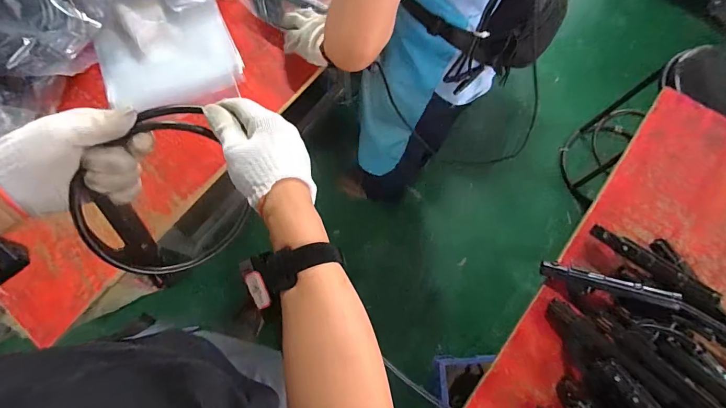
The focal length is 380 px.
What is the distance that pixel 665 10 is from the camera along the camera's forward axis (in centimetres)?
167.3

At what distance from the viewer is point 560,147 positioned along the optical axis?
1.599 meters

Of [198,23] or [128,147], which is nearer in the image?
[128,147]

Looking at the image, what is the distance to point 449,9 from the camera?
597 millimetres

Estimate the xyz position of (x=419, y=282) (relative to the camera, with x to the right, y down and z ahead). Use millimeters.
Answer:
(234, 325, 1575)

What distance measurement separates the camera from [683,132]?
0.805 metres

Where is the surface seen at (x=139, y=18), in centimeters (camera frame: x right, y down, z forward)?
(-48.2, -40.0, 82.1)

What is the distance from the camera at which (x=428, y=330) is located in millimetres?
1466

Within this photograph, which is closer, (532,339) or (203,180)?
(532,339)

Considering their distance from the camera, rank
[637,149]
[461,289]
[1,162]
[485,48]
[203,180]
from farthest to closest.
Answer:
[461,289] → [637,149] → [203,180] → [485,48] → [1,162]

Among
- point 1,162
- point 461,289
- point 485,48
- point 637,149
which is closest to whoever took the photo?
point 1,162

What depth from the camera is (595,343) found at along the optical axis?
0.624 meters

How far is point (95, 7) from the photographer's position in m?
0.796

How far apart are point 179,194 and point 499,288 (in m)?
1.192

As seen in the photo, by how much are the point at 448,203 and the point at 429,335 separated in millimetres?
552

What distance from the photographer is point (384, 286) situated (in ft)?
5.235

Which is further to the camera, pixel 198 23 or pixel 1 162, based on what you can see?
pixel 198 23

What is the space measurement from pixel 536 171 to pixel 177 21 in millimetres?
1394

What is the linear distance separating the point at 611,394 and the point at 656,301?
16.3 centimetres

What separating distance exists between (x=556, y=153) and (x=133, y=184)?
159.8cm

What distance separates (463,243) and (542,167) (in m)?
0.461

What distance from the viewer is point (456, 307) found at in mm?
1485

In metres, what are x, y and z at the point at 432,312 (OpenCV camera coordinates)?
(0.275, 0.428, 1.503)
